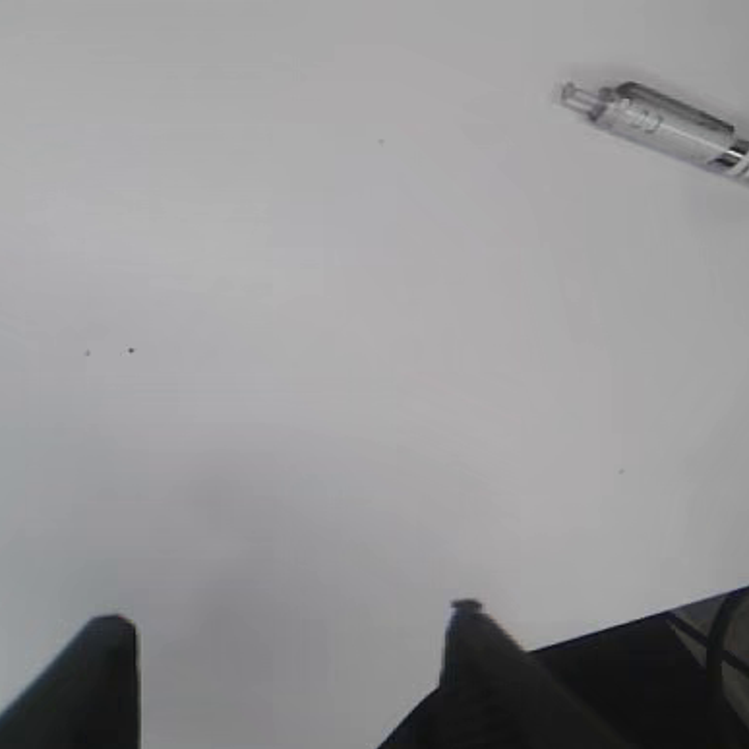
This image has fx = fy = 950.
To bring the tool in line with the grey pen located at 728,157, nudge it right.
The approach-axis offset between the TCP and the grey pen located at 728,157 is 21.4 cm.
